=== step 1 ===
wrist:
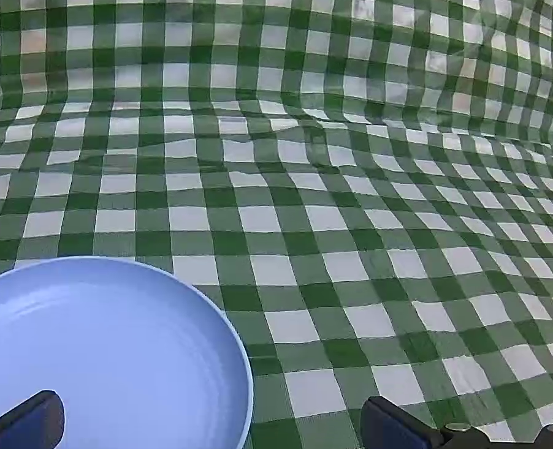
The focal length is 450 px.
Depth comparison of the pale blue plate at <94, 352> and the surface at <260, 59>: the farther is the surface at <260, 59>.
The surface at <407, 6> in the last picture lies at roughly 60 centimetres from the camera.
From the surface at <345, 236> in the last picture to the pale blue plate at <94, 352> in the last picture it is 24 centimetres.
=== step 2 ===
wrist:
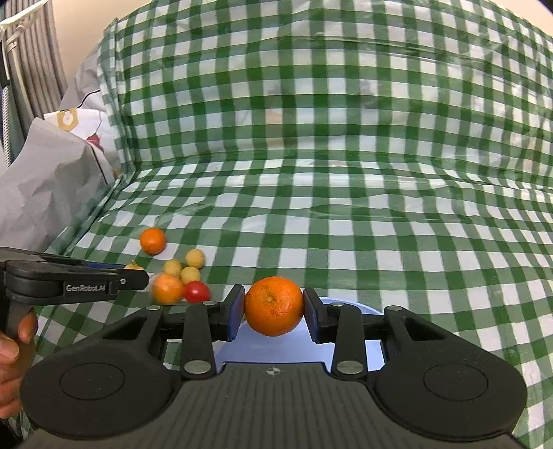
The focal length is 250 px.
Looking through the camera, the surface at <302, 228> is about 36 centimetres away.
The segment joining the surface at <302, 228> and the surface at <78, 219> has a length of 41 centimetres.
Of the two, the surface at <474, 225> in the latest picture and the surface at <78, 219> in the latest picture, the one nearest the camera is the surface at <474, 225> in the latest picture.
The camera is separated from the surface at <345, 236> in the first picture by 41 centimetres.
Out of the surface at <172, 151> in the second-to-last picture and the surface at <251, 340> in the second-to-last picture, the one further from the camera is the surface at <172, 151> in the second-to-last picture.
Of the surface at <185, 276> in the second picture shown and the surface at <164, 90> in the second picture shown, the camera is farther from the surface at <164, 90> in the second picture shown.
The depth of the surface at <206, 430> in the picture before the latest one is 23 centimetres.
